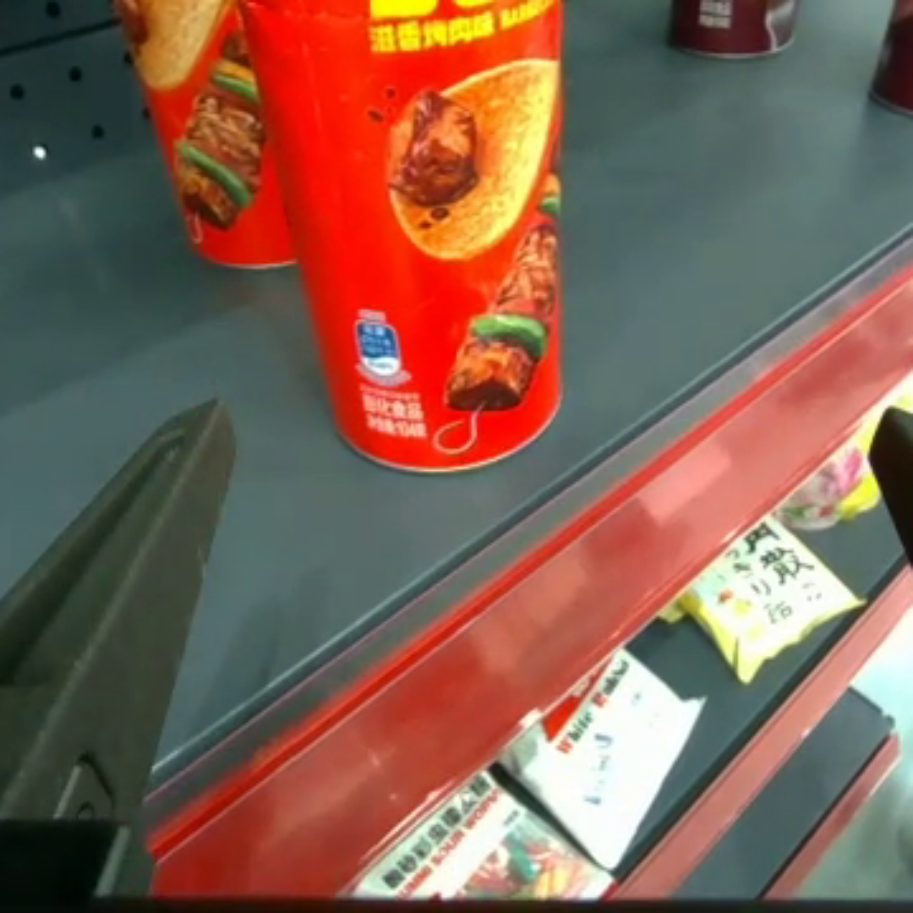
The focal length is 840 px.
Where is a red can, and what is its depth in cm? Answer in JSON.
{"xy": [414, 92], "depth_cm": 15.6}
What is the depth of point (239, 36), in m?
0.254
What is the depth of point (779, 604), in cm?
66.8
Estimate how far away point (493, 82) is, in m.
0.160
